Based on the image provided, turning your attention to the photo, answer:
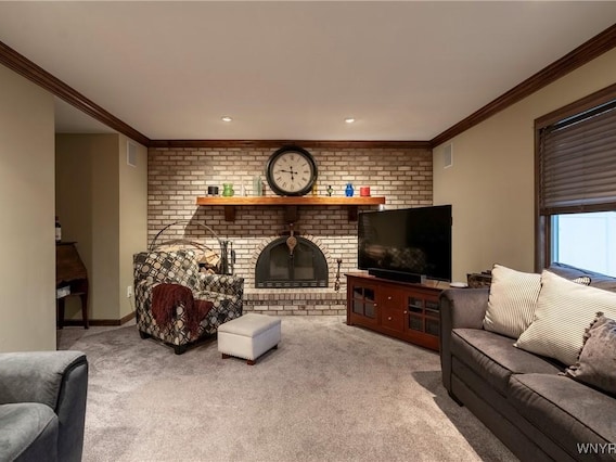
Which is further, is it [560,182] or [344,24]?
[560,182]

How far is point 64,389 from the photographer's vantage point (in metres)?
1.35

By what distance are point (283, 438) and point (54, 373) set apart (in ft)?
3.78

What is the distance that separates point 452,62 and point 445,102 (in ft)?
2.83

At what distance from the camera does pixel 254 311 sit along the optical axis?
4.41 metres

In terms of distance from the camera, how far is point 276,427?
1.93 meters

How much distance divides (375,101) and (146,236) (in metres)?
3.42

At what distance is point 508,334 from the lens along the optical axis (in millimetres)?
2096

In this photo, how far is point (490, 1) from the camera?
1.84 metres

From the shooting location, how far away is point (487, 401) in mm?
1835

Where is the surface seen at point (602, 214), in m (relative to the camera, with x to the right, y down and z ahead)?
(2.00, -0.11, 2.40)

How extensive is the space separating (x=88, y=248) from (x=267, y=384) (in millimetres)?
2796

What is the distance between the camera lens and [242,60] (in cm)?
239

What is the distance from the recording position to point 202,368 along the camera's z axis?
2716 mm

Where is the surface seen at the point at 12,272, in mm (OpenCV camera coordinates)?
(-2085, 294, 2324)

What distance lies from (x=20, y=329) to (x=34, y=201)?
948 mm

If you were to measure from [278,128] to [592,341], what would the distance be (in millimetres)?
3458

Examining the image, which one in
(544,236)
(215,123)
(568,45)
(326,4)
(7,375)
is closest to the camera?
(7,375)

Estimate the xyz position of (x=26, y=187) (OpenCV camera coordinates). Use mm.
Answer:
(-2085, -325, 2445)

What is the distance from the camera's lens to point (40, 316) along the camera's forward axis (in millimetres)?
2601

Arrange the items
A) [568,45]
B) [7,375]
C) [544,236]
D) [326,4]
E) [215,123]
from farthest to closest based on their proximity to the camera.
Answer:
[215,123] → [544,236] → [568,45] → [326,4] → [7,375]

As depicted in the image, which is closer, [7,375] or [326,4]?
[7,375]

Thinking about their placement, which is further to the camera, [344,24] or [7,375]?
[344,24]
